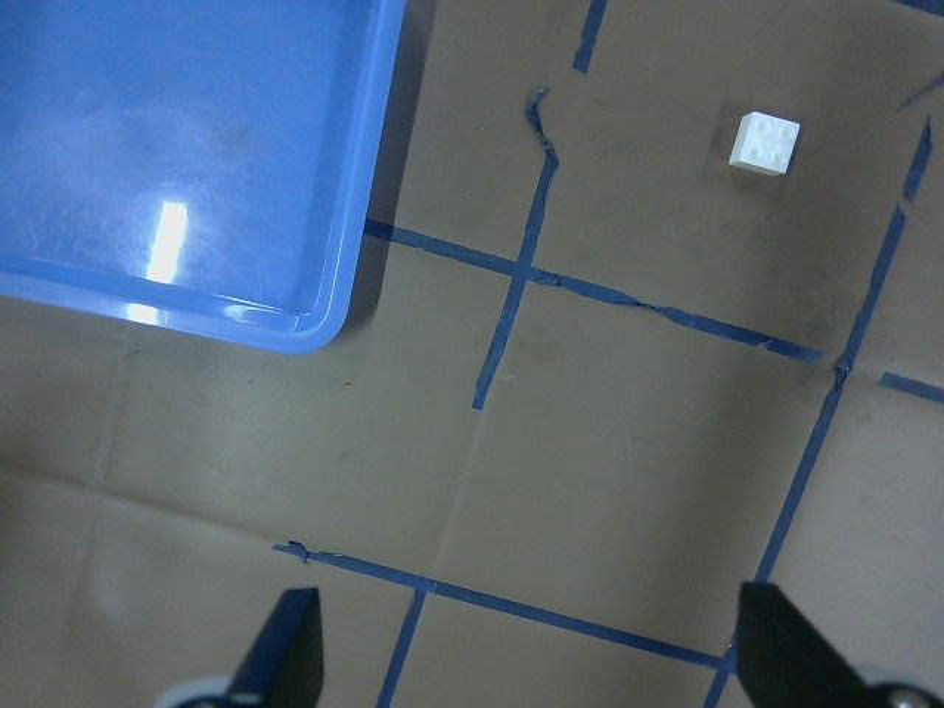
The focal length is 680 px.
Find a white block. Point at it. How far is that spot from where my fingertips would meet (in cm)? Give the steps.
Where the fingertips would meet: at (527, 605), depth ≈ 16.0 cm
White block: at (764, 140), depth ≈ 43.3 cm
Ahead = object depth - fingertip depth = 43.3 - 16.0 = 27.3 cm
Right of the fingertips ≈ 17.0 cm
Down from the fingertips ≈ -19.3 cm
Distance = √(ahead² + right² + down²) = √(27.3² + 17.0² + (-19.3)²) = 37.5 cm
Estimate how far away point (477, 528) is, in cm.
49.7
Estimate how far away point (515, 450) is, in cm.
48.7
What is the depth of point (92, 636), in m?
0.510
